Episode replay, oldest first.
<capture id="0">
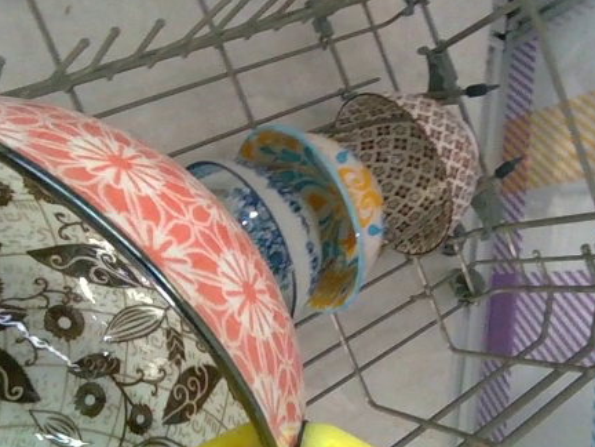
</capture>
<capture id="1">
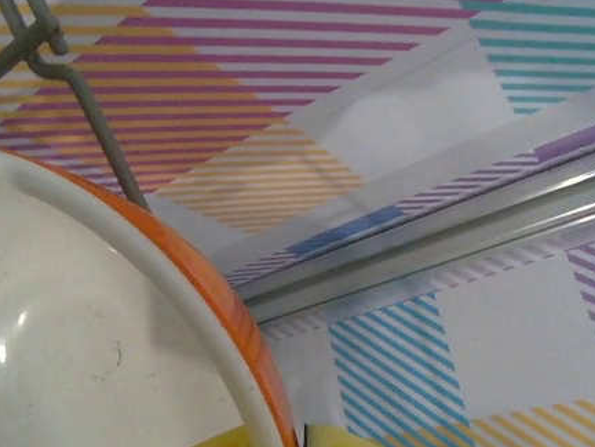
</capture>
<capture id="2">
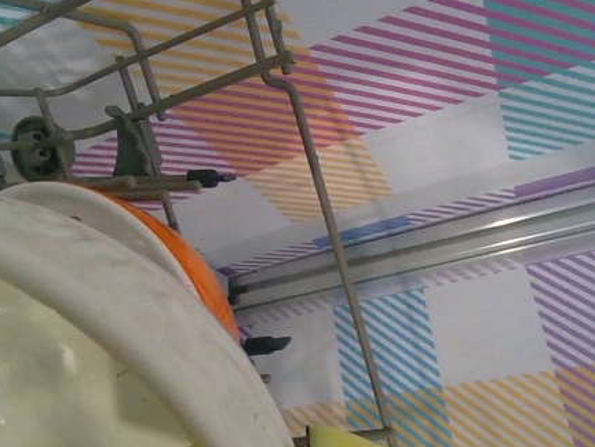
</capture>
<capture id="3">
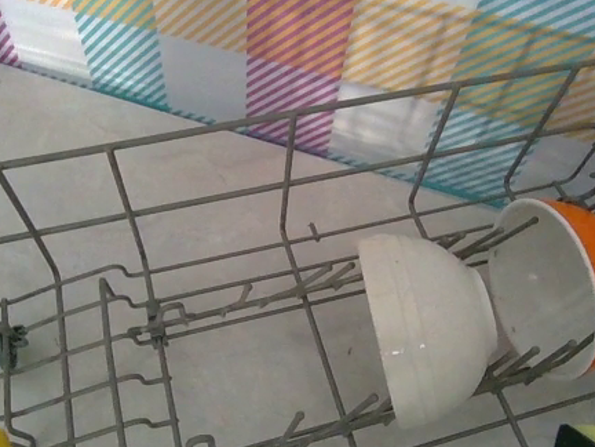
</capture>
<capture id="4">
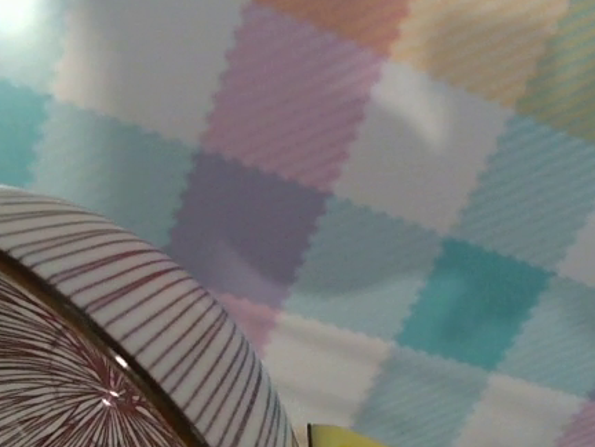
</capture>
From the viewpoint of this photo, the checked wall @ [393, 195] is 14 inches away.
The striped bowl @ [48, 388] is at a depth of 5 inches.
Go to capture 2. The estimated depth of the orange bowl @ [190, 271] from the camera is 6 inches.
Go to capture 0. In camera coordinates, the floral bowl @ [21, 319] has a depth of 6 inches.
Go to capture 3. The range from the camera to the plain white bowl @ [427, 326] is 11 inches.
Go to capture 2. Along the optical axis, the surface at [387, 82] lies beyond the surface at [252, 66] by 3 inches.
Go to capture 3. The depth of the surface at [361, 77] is 19 inches.
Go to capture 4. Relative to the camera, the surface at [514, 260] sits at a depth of 15 inches.
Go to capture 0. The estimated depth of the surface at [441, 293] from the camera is 19 inches.
